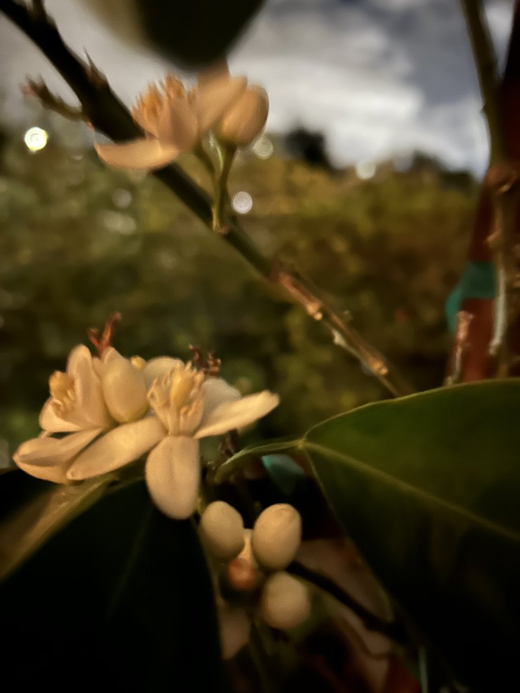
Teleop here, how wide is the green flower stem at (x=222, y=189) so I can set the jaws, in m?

About 0.002 m.

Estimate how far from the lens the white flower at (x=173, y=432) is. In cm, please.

11.9 cm, roughly.

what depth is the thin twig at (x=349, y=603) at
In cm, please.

About 12.5 cm from the camera.

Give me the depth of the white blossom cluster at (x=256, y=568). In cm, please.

The camera is 12.0 cm from the white blossom cluster at (x=256, y=568).

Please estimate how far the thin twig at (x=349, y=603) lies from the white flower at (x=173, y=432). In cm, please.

I'd say 3.9 cm.

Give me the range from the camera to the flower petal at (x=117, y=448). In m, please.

About 0.116 m.

